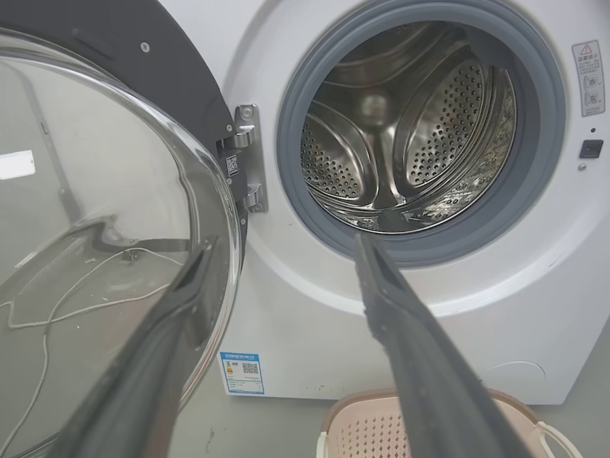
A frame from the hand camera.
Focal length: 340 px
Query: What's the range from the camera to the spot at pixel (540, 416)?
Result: 23.8 inches
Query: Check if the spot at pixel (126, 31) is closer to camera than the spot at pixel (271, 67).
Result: yep
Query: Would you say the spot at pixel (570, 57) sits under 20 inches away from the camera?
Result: yep
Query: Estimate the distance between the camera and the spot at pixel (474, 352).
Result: 21.0 inches
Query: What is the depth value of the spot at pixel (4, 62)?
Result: 6.8 inches
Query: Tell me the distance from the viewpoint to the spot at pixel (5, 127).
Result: 7.5 inches
